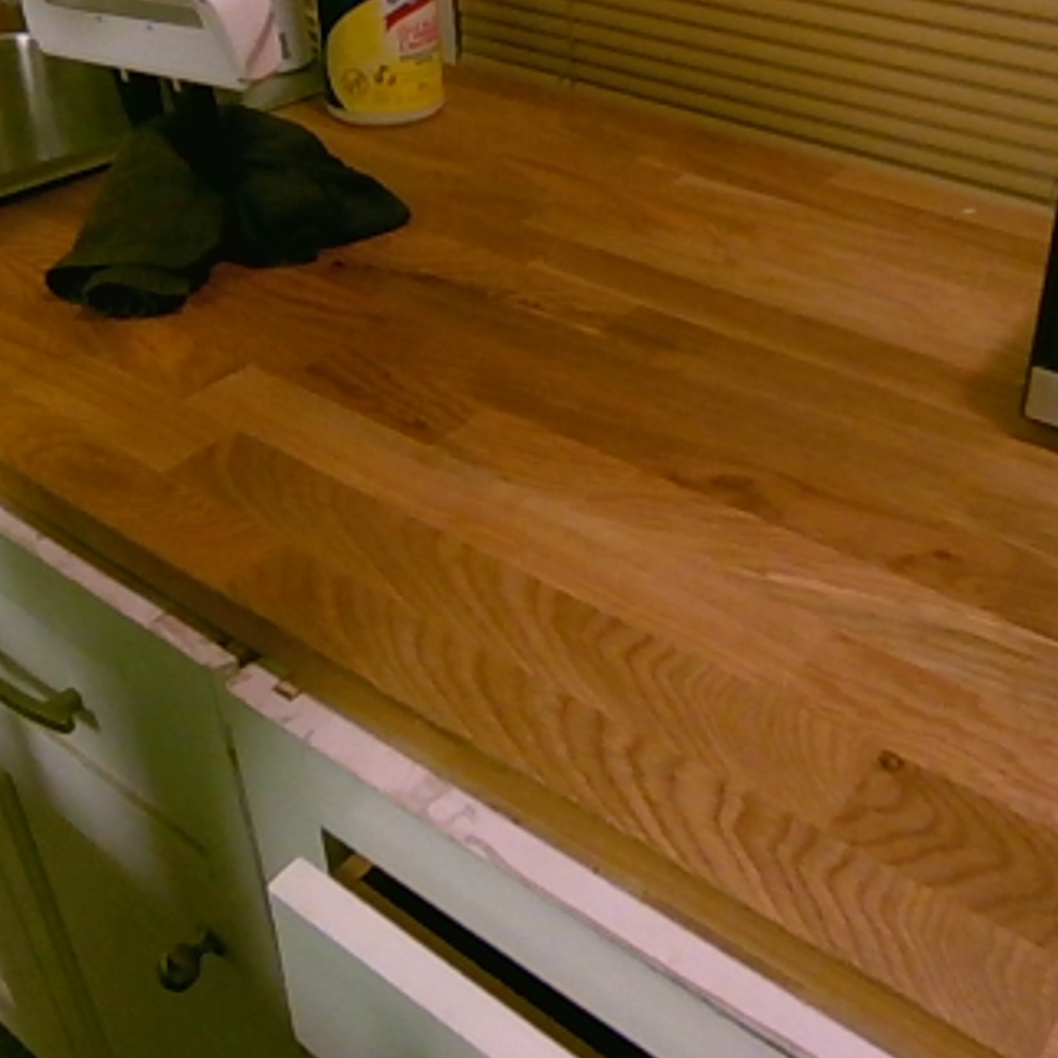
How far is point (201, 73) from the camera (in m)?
0.83
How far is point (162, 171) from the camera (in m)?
0.92
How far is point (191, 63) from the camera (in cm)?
83.1
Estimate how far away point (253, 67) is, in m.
0.82
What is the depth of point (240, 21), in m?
0.80
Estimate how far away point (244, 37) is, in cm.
80.5
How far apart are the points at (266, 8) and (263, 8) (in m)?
0.003
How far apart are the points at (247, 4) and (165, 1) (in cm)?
5.7
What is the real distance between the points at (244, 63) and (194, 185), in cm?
13.2
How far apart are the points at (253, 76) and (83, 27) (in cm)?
14.0
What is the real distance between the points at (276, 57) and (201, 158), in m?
0.11
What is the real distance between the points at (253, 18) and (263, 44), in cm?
1.7
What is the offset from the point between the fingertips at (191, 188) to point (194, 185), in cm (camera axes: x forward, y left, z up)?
-2.1, -0.9, -0.1
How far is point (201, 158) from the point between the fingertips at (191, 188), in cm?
3.6
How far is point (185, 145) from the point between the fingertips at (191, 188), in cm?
4.6
